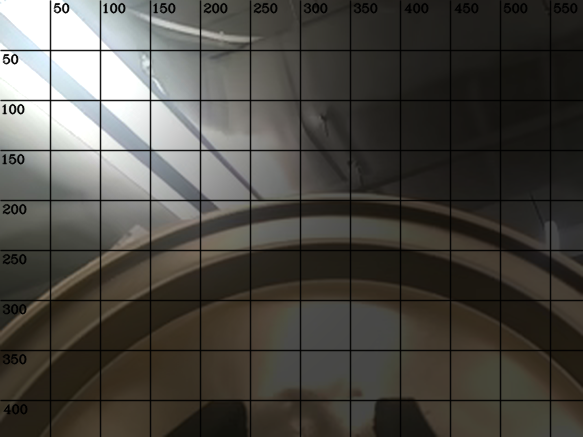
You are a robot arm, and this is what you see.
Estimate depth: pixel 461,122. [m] Roughly 2.11 meters.
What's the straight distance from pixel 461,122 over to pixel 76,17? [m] Roughly 1.13 meters.
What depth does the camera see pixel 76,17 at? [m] Roughly 1.45 meters.
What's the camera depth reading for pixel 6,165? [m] Roughly 2.51 meters.
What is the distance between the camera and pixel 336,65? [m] Roughly 2.10 meters.
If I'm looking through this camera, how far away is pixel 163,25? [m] Roughly 2.28 meters.
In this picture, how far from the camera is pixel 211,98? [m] Roughly 2.26 meters.
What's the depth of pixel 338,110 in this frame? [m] Roughly 2.04 meters.
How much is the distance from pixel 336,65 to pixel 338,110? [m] Roughly 0.15 meters.
